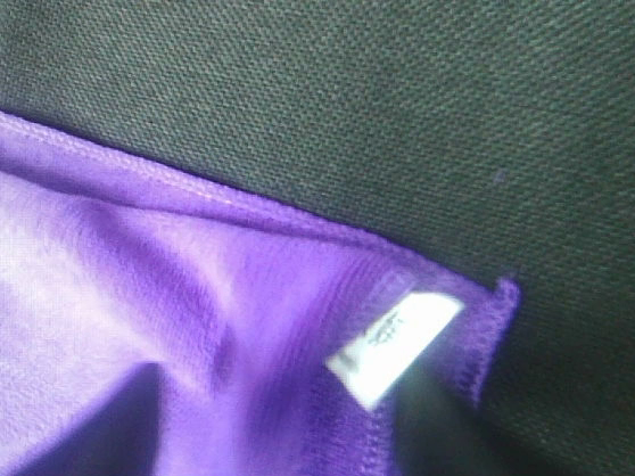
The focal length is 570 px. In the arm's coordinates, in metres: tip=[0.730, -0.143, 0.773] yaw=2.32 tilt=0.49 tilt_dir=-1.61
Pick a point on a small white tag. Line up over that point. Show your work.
Small white tag: pixel (353, 363)
Going straight down, the gripper lands at: (282, 395)
Offset right in the picture ~ 0.015 m
Offset up in the picture ~ 0.008 m
Picture right, in the arm's axes = (cos(yaw), sin(yaw)) = (cos(2.32), sin(2.32)) = (-0.681, 0.732)
Picture up, in the arm's axes = (-sin(yaw), cos(yaw)) = (-0.732, -0.681)
Move = offset right * picture right + offset up * picture up = 0.015 * (-0.681, 0.732) + 0.008 * (-0.732, -0.681) = (-0.016, 0.006) m
Goal = tip + move = (0.730, -0.143) + (-0.016, 0.006) = (0.714, -0.137) m
Distance to move = sqrt((-0.016)**2 + 0.006**2) = 0.017 m
Lined up before the move (within 0.02 m)? 0.017 < 0.02, so yes
